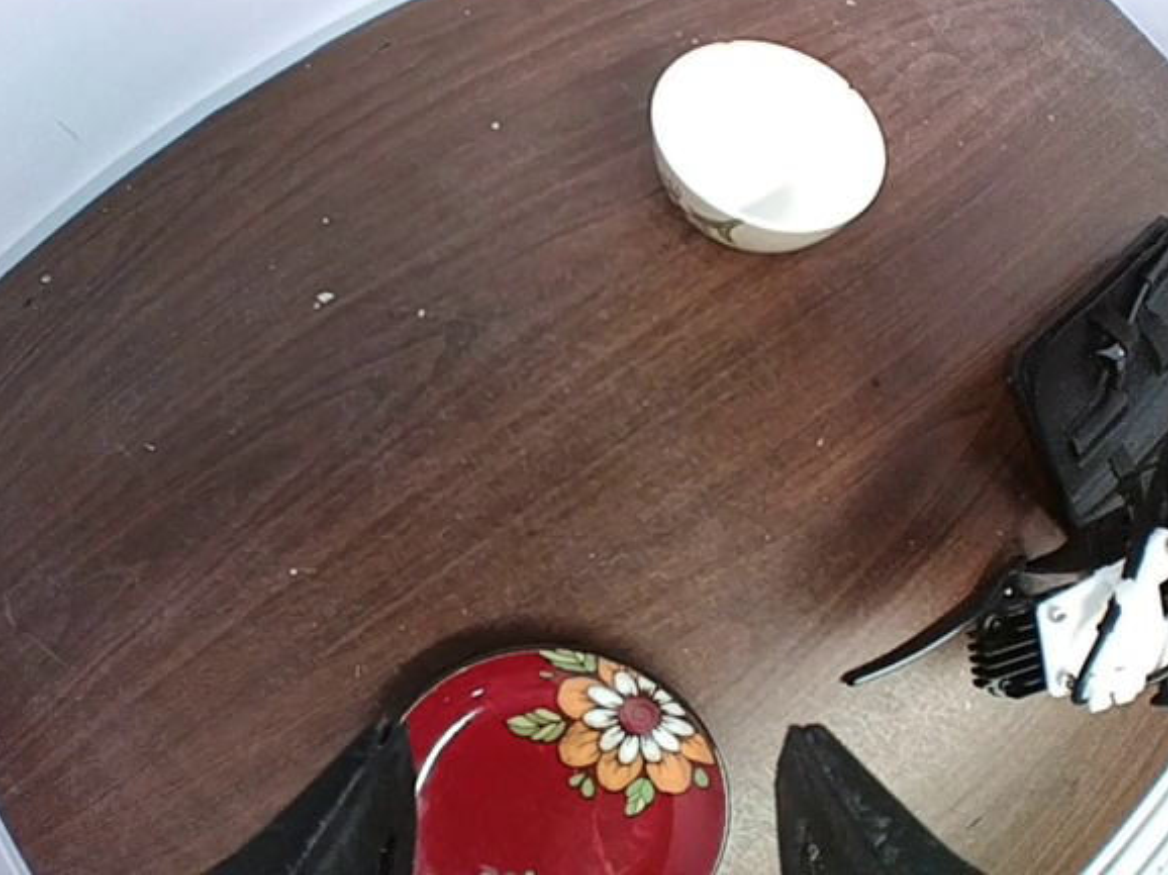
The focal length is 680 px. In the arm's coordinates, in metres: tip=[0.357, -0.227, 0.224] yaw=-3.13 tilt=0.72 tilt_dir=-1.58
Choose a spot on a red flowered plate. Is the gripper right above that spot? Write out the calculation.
Red flowered plate: at (560, 764)
Where the gripper would land: (586, 667)
Offset right in the image ≈ -0.011 m
Offset up in the image ≈ -0.047 m
Image right, in the arm's axes = (cos(yaw), sin(yaw)) = (cos(-3.13), sin(-3.13)) = (-1.000, -0.012)
Image up, in the arm's axes = (-sin(yaw), cos(yaw)) = (0.012, -1.000)
Move = offset right × image right + offset up × image up = -0.011 × (-1.000, -0.012) + (-0.047) × (0.012, -1.000) = (0.010, 0.047) m
Goal = tip + move = (0.357, -0.227) + (0.010, 0.047) = (0.367, -0.180) m
Distance to move = √(0.010² + 0.047²) = 0.048 m
Lined up (within 0.02 m)? 0.048 ≥ 0.02, so no
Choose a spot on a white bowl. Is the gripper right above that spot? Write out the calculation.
White bowl: at (766, 146)
Where the gripper would land: (586, 667)
Offset right in the image ≈ 0.090 m
Offset up in the image ≈ 0.249 m
Image right, in the arm's axes = (cos(yaw), sin(yaw)) = (cos(-3.13), sin(-3.13)) = (-1.000, -0.012)
Image up, in the arm's axes = (-sin(yaw), cos(yaw)) = (0.012, -1.000)
Move = offset right × image right + offset up × image up = 0.090 × (-1.000, -0.012) + 0.249 × (0.012, -1.000) = (-0.087, -0.250) m
Goal = tip + move = (0.357, -0.227) + (-0.087, -0.250) = (0.270, -0.477) m
Distance to move = √((-0.087)² + (-0.250)²) = 0.265 m
Lined up (within 0.02 m)? 0.265 ≥ 0.02, so no
